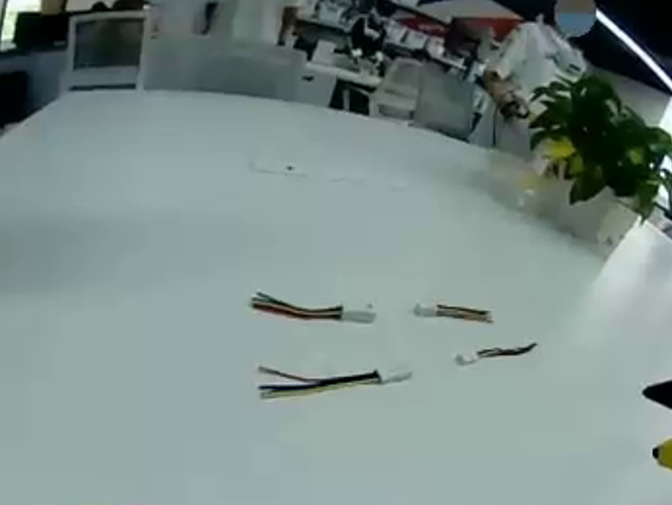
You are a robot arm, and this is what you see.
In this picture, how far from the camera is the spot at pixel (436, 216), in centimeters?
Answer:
54.9 centimeters
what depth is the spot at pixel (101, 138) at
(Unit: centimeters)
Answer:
54.5 centimeters
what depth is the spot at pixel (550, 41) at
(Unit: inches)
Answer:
53.9 inches
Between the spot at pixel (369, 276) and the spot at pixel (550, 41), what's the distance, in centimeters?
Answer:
159.1 centimeters
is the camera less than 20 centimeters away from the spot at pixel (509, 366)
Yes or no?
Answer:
No
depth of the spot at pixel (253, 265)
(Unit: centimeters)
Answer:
33.7 centimeters
